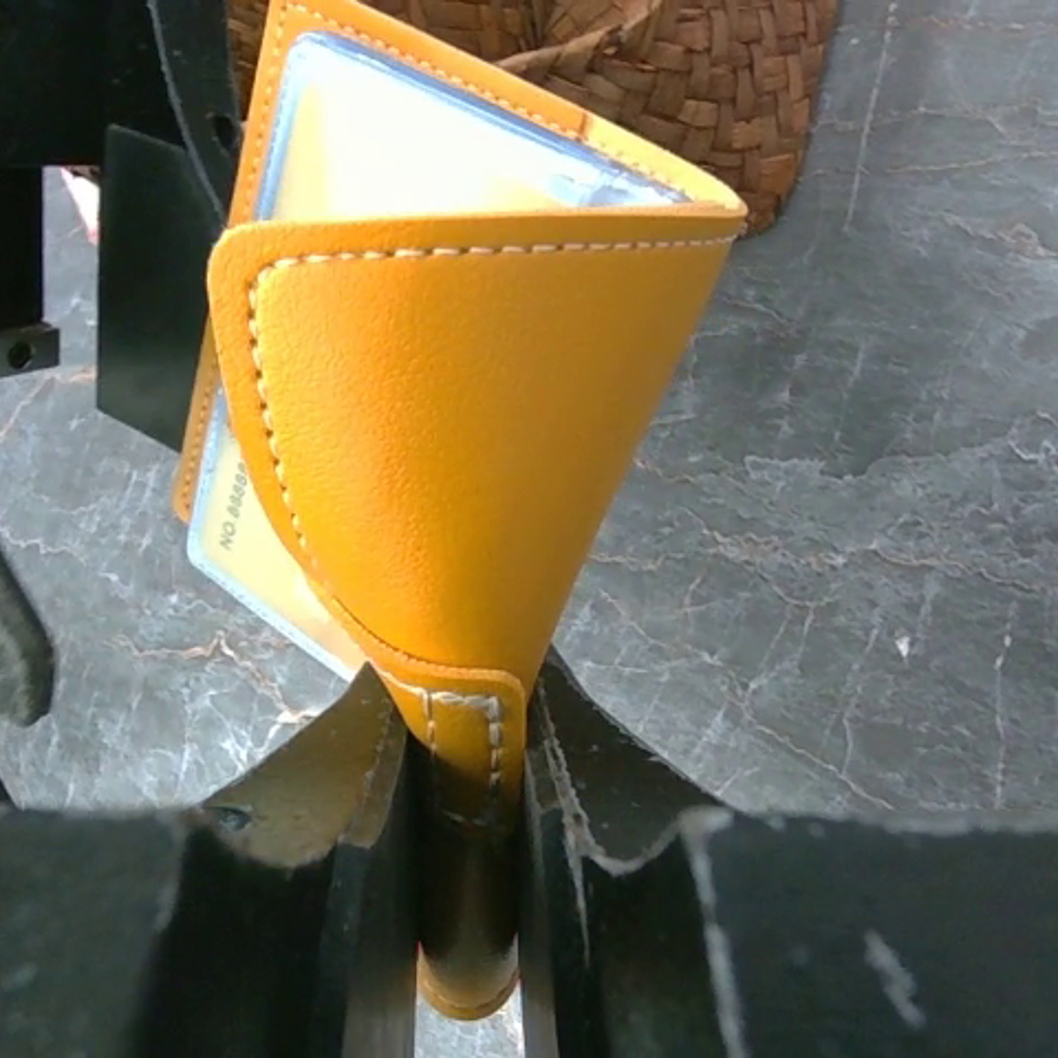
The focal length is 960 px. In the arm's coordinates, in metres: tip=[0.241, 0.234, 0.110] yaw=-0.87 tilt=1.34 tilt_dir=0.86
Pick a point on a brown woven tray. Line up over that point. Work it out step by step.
Brown woven tray: at (651, 56)
Going straight down, the gripper lands at: (706, 742)
Gap right in the image ~ 0.029 m, ignoring height (the point only appears left of the landing spot because of the viewpoint)
Gap up in the image ~ 0.137 m
Image right, in the arm's axes = (cos(yaw), sin(yaw)) = (cos(-0.87), sin(-0.87)) = (0.645, -0.764)
Image up, in the arm's axes = (-sin(yaw), cos(yaw)) = (0.764, 0.645)
Move = gap right * image right + gap up * image up = 0.029 * (0.645, -0.764) + 0.137 * (0.764, 0.645) = (0.123, 0.066) m
Target = tip + move = (0.241, 0.234) + (0.123, 0.066) = (0.364, 0.300) m
Length of the move = sqrt(0.123**2 + 0.066**2) = 0.140 m
Lined up already (within 0.02 m)? 0.140 >= 0.02, so no
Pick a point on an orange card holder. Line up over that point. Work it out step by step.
Orange card holder: at (472, 419)
Going straight down, the gripper lands at: (706, 742)
Gap right in the image ~ 0.038 m, ignoring height (the point only appears left of the landing spot because of the viewpoint)
Gap up in the image ~ 0.000 m
Image right, in the arm's axes = (cos(yaw), sin(yaw)) = (cos(-0.87), sin(-0.87)) = (0.645, -0.764)
Image up, in the arm's axes = (-sin(yaw), cos(yaw)) = (0.764, 0.645)
Move = gap right * image right + gap up * image up = 0.038 * (0.645, -0.764) + 0.000 * (0.764, 0.645) = (0.025, -0.029) m
Target = tip + move = (0.241, 0.234) + (0.025, -0.029) = (0.266, 0.205) m
Length of the move = sqrt(0.025**2 + (-0.029)**2) = 0.038 m
Lined up already (within 0.02 m)? 0.038 >= 0.02, so no
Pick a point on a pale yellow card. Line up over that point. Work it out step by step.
Pale yellow card: at (430, 166)
Going straight down, the gripper lands at: (706, 742)
Gap right in the image ~ 0.023 m, ignoring height (the point only appears left of the landing spot because of the viewpoint)
Gap up in the image ~ 0.050 m
Image right, in the arm's axes = (cos(yaw), sin(yaw)) = (cos(-0.87), sin(-0.87)) = (0.645, -0.764)
Image up, in the arm's axes = (-sin(yaw), cos(yaw)) = (0.764, 0.645)
Move = gap right * image right + gap up * image up = 0.023 * (0.645, -0.764) + 0.050 * (0.764, 0.645) = (0.053, 0.015) m
Target = tip + move = (0.241, 0.234) + (0.053, 0.015) = (0.294, 0.249) m
Length of the move = sqrt(0.053**2 + 0.015**2) = 0.055 m
Lined up already (within 0.02 m)? 0.055 >= 0.02, so no
